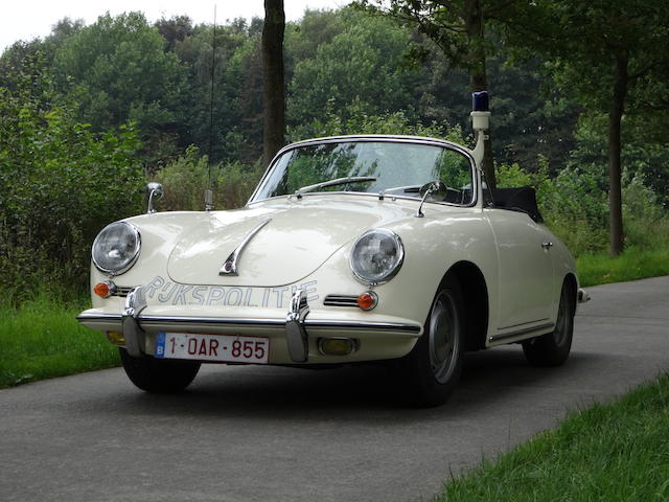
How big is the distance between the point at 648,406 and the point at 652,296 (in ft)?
32.7

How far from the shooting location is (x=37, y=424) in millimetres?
5746

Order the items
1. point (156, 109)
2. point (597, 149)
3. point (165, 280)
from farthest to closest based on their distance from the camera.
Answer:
1. point (156, 109)
2. point (597, 149)
3. point (165, 280)

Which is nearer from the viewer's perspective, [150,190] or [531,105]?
[150,190]

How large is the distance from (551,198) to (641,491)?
88.4 ft

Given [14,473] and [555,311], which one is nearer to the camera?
[14,473]

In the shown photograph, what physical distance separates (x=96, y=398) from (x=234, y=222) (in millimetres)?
1216

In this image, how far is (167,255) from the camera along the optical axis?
6.39 m

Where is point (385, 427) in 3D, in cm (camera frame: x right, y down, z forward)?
(24, 83, 574)

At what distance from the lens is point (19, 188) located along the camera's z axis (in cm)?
1266

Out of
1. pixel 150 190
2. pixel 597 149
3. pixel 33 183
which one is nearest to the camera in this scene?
pixel 150 190

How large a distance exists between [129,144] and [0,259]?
2750 mm

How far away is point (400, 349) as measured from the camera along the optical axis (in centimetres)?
595

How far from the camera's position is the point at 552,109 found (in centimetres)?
6862

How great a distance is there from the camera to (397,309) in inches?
231

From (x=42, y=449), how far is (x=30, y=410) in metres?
1.11

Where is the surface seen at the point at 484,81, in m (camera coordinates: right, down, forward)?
(2.35, -2.66, 19.06)

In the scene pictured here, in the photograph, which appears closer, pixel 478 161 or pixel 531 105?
pixel 478 161

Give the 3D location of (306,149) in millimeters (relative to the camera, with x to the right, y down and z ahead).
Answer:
(-176, -648, 7730)

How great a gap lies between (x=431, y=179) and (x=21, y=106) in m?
8.40

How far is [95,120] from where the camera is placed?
77438mm

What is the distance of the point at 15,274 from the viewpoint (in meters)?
11.8

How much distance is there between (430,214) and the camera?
21.7 ft
